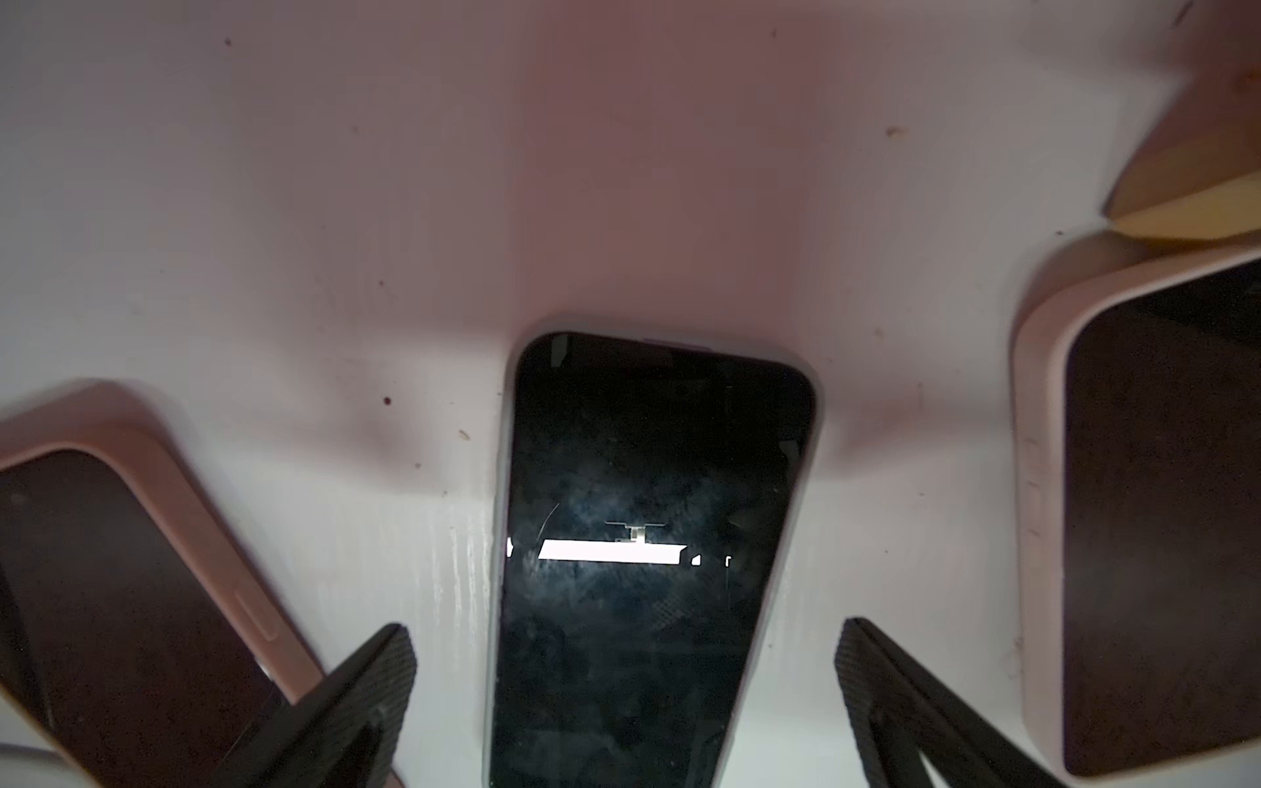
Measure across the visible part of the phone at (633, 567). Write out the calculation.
Real size ~ 7.8 cm
Edges: (498, 556), (771, 580)
Size in the image = sqrt((771 - 498)**2 + (580 - 556)**2) = 274 px
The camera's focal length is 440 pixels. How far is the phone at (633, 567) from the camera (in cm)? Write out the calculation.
Depth = focal length * real size / size in the image = 440 * 7.8 / 274 = 12.5 cm
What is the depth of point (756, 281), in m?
0.106
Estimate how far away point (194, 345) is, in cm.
10.7
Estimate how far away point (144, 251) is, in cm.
10.1
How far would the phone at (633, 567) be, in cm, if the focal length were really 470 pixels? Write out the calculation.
Depth = focal length * real size / size in the image = 470 * 7.8 / 274 = 13.4 cm
